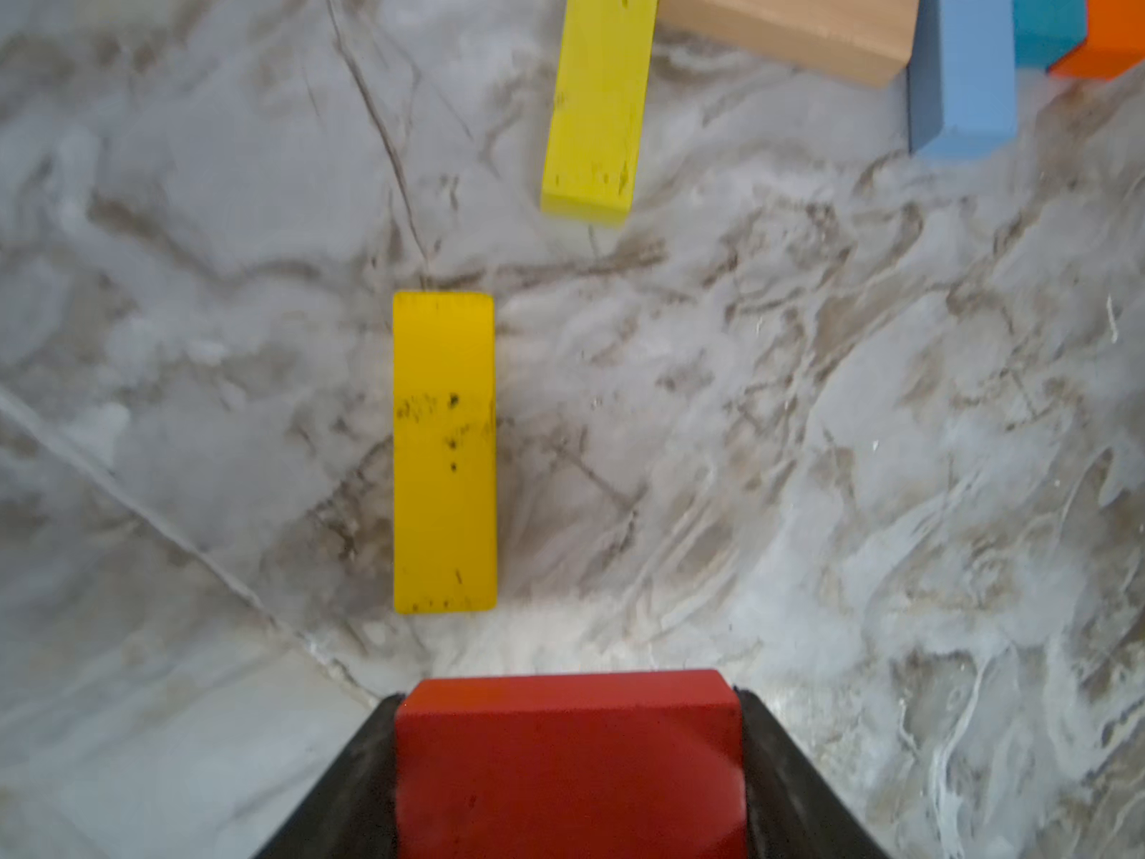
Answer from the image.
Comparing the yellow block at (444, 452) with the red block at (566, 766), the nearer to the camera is the red block.
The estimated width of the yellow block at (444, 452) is 0.030 m.
